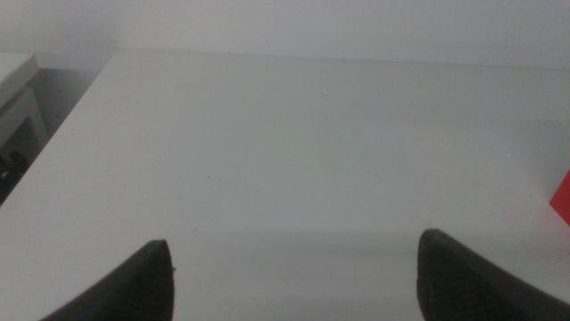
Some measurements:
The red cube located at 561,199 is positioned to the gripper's right.
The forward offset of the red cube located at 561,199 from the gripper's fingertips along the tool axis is 205mm.
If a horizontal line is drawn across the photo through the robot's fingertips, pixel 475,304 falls below it.
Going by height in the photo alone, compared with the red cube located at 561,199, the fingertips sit lower.
